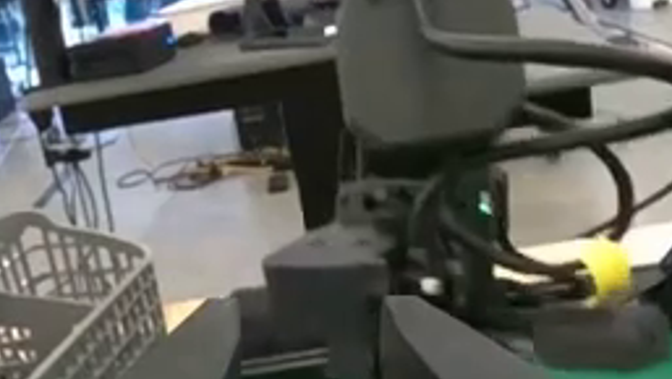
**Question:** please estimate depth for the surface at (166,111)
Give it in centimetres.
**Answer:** 105.9 centimetres

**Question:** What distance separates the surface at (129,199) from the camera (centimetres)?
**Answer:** 382.1 centimetres

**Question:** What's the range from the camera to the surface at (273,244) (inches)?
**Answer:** 118.8 inches

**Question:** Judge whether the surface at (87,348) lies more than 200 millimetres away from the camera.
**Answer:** yes

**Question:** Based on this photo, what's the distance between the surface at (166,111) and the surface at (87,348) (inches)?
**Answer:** 26.9 inches

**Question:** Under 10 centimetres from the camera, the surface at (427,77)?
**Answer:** no

